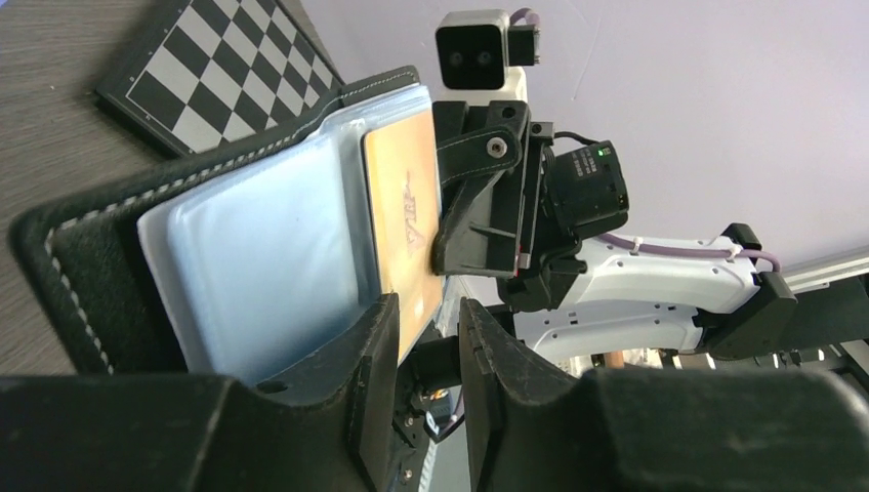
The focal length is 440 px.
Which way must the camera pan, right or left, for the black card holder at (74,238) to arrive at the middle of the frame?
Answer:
left
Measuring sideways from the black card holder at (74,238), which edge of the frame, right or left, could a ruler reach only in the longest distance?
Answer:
right
